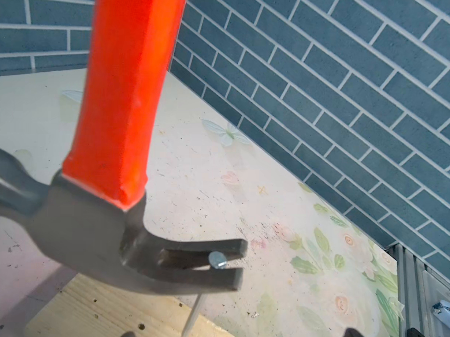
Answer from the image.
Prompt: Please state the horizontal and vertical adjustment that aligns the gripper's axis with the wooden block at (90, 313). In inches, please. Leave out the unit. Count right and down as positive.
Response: (-4.8, 3.2)

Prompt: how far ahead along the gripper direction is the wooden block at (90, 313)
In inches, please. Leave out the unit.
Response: 3.0

